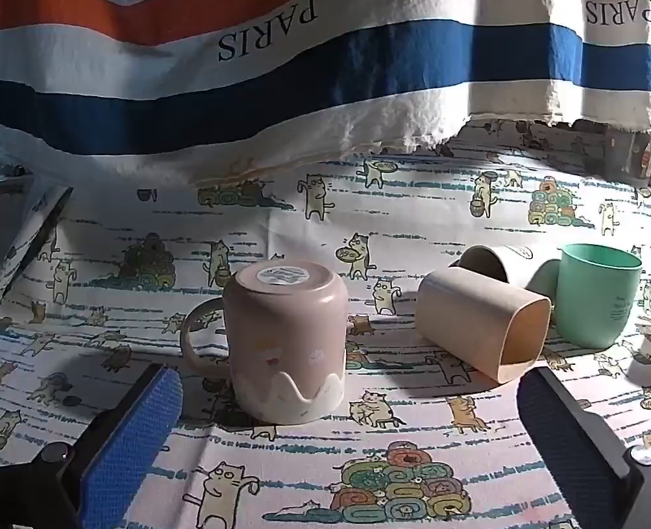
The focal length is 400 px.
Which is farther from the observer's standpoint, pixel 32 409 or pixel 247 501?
pixel 32 409

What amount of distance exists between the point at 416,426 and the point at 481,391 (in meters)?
0.07

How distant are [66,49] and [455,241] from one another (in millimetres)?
488

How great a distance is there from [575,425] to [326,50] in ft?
1.08

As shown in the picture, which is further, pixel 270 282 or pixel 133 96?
pixel 133 96

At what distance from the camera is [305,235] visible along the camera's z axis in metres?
0.44

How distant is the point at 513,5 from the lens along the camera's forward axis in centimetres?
32.7

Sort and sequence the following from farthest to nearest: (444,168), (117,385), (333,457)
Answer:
1. (444,168)
2. (117,385)
3. (333,457)

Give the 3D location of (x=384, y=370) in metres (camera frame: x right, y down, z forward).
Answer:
(0.047, 0.086, 0.314)

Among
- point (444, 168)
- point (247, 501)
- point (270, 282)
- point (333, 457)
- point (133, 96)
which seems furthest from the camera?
point (444, 168)

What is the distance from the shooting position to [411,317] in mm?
406

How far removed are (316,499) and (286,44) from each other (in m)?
0.37

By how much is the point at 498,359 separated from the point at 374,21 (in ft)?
0.96

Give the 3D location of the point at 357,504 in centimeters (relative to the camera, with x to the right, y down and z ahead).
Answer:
(1.5, 12.9, 18.6)

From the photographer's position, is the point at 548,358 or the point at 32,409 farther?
the point at 548,358

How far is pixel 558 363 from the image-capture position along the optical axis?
307 mm

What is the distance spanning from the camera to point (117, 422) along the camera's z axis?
79mm

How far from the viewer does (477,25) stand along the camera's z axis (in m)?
0.35

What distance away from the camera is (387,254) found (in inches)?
17.66

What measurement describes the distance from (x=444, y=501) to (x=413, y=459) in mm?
37

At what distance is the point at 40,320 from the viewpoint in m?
0.39

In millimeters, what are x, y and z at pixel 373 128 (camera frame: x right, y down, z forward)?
(40, -116, 324)

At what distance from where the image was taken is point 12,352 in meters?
0.29
